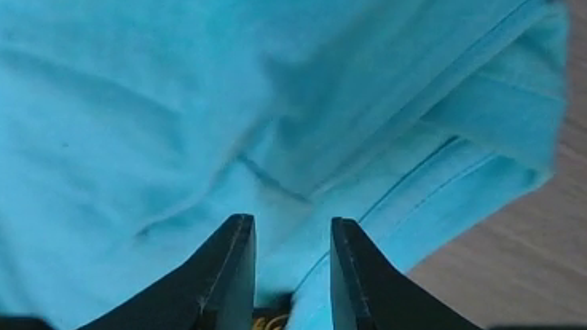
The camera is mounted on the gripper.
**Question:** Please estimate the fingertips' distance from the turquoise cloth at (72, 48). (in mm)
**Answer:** About 73 mm.

